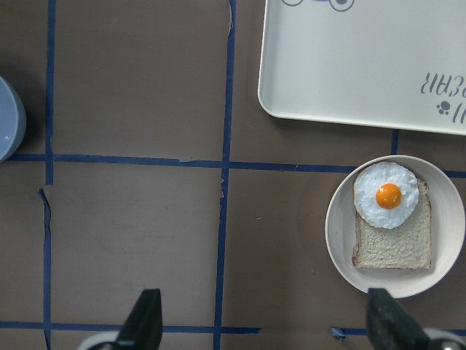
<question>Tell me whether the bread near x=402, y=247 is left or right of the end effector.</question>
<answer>Right</answer>
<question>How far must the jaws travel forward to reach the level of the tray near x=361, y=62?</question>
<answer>13.2 inches</answer>
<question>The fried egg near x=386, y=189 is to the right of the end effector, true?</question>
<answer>Yes</answer>
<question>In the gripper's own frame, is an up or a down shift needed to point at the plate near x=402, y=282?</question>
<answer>Down</answer>
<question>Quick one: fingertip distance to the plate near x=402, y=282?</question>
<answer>15.9 inches</answer>
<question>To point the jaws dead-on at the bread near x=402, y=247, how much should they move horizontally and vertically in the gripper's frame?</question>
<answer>Right by 8.6 inches and down by 3.0 inches</answer>
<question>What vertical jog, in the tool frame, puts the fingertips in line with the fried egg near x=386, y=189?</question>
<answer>Up by 0.3 inches</answer>
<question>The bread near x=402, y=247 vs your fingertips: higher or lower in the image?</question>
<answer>Higher</answer>
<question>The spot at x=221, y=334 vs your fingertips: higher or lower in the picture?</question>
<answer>Lower</answer>
